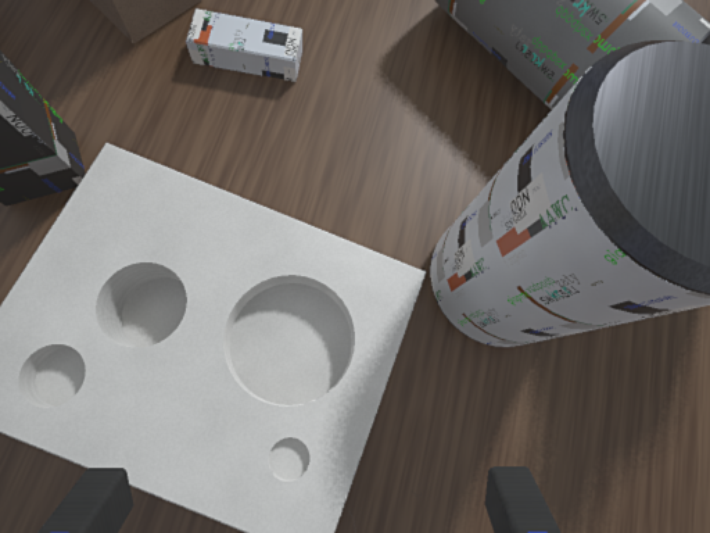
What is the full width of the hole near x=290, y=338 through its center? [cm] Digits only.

4.7

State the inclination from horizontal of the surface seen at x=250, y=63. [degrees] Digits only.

90

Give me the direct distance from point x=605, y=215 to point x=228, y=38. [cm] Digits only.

19.7

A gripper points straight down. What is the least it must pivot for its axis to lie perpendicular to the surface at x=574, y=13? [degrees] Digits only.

45

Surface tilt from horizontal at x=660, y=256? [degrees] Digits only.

45

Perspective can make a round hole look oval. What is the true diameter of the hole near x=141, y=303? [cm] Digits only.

3.1

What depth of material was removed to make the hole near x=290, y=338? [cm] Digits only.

1.3

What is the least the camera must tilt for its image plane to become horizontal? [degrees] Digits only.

17

